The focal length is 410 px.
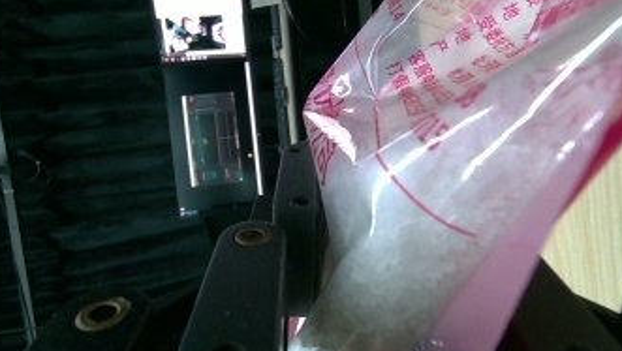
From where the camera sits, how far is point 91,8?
2052 mm

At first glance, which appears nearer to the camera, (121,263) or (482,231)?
(482,231)

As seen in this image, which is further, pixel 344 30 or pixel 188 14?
pixel 188 14

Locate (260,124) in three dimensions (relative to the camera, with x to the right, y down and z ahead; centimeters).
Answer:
(-22.3, -22.4, 181.9)

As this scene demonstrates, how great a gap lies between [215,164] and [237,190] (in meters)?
0.152

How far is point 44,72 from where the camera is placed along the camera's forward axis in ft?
6.814

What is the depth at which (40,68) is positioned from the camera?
207.3 centimetres

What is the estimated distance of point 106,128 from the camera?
211.6cm

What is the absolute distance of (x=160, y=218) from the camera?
2.176m

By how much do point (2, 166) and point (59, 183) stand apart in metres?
0.280

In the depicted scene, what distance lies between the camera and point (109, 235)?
2.177m

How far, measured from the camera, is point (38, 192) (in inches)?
84.26

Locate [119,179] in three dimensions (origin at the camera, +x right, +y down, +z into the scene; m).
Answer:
(-0.993, 0.020, 2.146)

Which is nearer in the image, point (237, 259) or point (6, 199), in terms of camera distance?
point (237, 259)

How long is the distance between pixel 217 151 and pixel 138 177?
1.986ft

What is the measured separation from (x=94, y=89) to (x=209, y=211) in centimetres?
90.8

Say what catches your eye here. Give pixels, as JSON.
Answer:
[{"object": "bag", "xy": [453, 167]}]

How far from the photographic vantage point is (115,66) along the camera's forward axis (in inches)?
82.03
